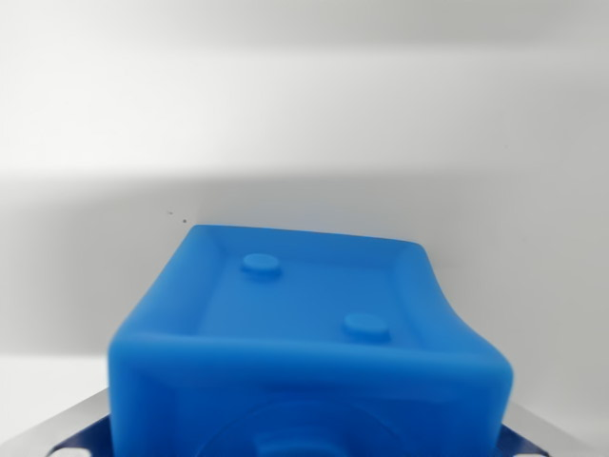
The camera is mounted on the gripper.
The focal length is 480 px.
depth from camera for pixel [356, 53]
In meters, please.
Roughly 0.101 meters from the viewpoint.

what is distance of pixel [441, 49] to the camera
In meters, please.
I'd estimate 0.100 meters.

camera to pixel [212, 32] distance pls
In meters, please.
I'd estimate 0.100 meters.

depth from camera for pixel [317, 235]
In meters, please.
About 0.108 meters from the camera.

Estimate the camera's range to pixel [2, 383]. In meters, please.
The depth is 0.125 meters.

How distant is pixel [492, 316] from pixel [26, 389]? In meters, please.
That's roughly 0.120 meters.

